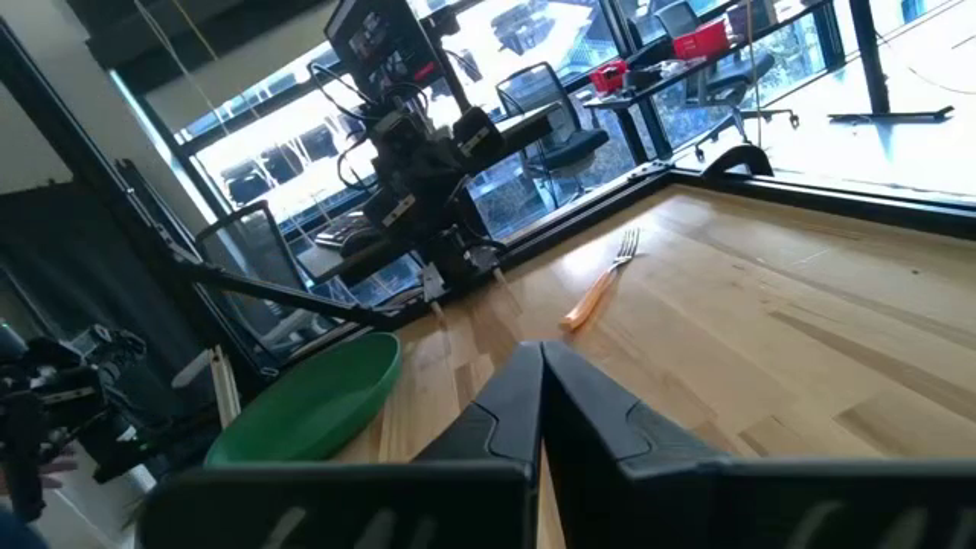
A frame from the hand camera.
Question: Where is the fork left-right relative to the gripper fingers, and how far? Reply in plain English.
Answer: For the fork: 0.072 meters right.

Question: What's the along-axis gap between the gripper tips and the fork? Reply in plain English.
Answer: About 0.374 meters, forward only.

